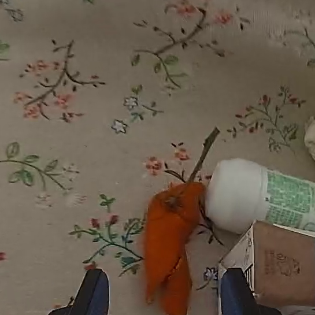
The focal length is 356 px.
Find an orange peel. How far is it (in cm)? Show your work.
Position in the image: (169, 249)
Edge pixels: (146, 215), (199, 224)
Size in the image = sqrt((199 - 146)**2 + (224 - 215)**2) = 54 px
Real size ~ 2.8 cm
Depth = focal length * real size / size in the image = 356 * 2.8 / 54 = 18.5 cm
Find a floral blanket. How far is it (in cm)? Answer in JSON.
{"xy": [39, 99], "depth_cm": 19.7}
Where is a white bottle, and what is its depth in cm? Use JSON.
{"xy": [293, 203], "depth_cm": 16.8}
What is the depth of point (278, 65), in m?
0.187
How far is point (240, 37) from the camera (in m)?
0.175
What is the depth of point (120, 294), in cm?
16.7
